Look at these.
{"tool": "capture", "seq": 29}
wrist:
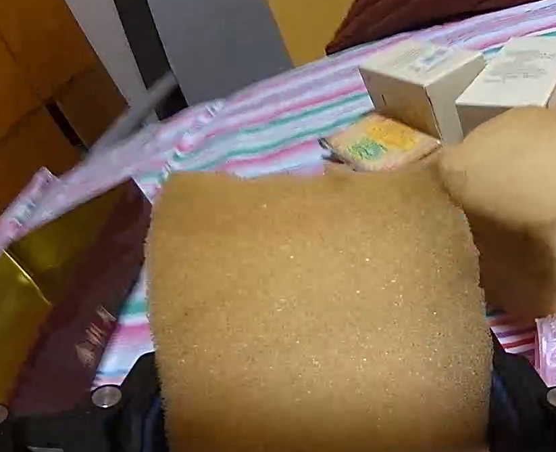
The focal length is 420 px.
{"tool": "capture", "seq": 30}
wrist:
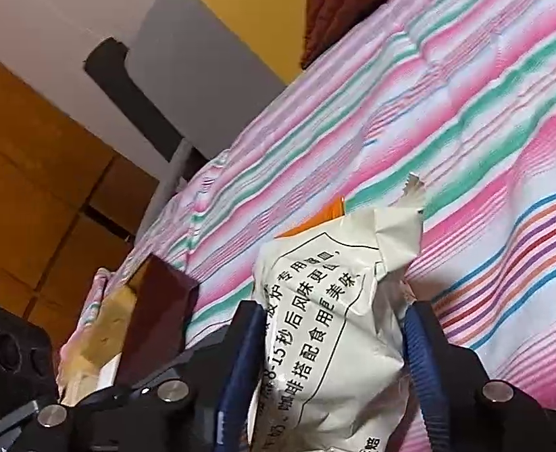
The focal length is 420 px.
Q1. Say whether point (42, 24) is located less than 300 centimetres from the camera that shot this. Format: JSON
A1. {"value": true}

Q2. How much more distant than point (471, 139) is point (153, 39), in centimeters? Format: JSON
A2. {"value_cm": 92.8}

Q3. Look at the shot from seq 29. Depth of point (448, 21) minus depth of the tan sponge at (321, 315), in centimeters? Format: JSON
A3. {"value_cm": 33.8}

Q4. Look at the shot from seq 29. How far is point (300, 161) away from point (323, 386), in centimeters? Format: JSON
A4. {"value_cm": 26.9}

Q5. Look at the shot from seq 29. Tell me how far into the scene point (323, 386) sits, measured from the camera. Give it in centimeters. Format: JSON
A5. {"value_cm": 7.4}

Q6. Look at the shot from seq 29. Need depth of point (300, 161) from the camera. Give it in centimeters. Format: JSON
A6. {"value_cm": 33.1}

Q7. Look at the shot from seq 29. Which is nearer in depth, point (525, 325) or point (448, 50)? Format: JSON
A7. {"value": "point (525, 325)"}

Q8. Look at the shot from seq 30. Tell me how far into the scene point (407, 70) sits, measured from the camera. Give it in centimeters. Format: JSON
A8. {"value_cm": 30.0}

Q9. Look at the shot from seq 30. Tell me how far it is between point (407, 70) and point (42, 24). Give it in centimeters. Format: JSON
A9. {"value_cm": 159.8}

